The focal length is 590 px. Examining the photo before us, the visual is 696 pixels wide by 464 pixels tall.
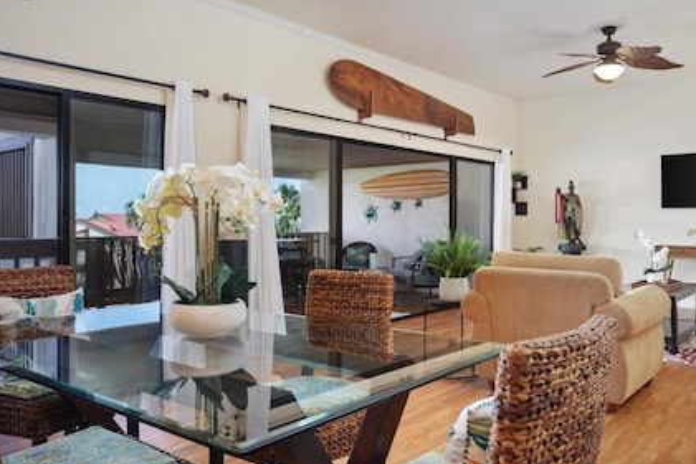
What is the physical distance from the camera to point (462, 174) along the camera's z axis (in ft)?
23.7

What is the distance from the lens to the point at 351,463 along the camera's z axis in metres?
1.70

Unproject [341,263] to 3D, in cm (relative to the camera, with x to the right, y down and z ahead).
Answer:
(-5, 29, 554)

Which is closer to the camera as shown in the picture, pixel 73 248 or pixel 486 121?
pixel 73 248

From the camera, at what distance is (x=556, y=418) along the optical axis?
0.93 m

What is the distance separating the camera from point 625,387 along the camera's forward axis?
10.0 ft

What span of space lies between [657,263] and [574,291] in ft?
7.70

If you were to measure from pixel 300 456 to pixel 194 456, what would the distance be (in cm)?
144

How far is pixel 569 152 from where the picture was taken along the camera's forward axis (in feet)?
24.4

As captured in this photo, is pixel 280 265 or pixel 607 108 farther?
pixel 607 108

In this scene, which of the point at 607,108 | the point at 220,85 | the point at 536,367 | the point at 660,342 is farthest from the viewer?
the point at 607,108

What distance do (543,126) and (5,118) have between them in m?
6.10

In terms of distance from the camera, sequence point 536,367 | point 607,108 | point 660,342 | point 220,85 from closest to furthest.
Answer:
1. point 536,367
2. point 660,342
3. point 220,85
4. point 607,108

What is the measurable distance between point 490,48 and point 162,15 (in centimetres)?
287

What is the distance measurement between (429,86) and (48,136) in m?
3.85

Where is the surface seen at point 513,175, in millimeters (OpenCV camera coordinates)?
(2247, -762, 7830)

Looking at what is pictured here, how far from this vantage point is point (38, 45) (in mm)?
3568

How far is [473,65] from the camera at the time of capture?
19.7 ft

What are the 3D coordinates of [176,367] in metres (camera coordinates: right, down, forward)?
(-0.45, 0.36, 1.66)

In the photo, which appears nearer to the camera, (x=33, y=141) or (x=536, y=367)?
(x=536, y=367)

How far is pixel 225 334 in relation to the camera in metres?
2.10

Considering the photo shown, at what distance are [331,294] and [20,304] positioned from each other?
123 centimetres

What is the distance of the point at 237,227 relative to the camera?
2.14m
